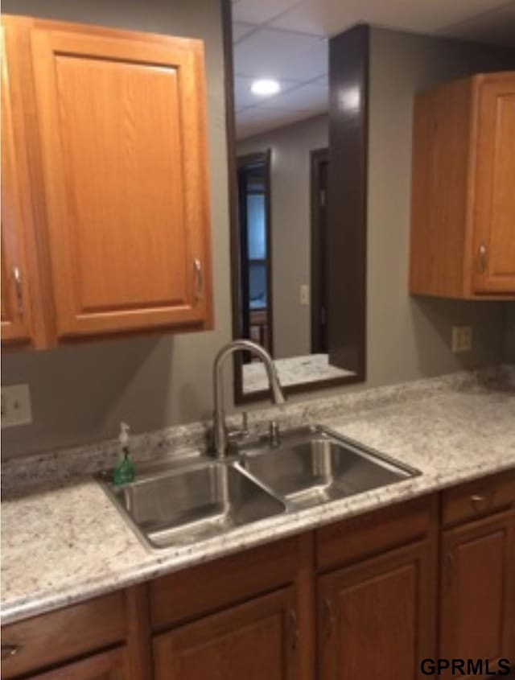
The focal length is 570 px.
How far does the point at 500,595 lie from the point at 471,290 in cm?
107

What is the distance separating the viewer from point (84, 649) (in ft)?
4.17

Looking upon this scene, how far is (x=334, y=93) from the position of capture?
229 cm

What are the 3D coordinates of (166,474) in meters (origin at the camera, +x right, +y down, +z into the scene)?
(-0.28, 0.42, 1.77)

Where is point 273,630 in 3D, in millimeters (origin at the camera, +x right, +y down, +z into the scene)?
(44, 771, 1513)

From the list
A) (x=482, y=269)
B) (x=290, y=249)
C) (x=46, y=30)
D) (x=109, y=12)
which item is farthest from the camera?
(x=290, y=249)

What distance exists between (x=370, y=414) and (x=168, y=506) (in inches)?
36.1

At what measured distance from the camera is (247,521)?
67.2 inches

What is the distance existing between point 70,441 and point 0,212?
785mm

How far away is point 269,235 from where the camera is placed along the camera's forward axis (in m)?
4.25

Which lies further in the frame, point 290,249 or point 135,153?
point 290,249

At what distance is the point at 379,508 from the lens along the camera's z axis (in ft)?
5.28

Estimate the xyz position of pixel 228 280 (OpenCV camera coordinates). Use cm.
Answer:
(-10, -20, 195)

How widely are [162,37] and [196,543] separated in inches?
48.3

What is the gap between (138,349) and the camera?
72.1 inches

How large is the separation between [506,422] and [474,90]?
1203mm

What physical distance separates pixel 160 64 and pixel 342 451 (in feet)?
4.32

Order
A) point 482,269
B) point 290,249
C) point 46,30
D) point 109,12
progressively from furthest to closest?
point 290,249 → point 482,269 → point 109,12 → point 46,30

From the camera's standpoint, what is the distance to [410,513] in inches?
66.8

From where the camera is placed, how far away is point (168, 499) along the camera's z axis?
1.78 m

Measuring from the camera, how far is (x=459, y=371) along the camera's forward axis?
8.45ft

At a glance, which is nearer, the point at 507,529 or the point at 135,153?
the point at 135,153

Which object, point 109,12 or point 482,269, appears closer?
point 109,12
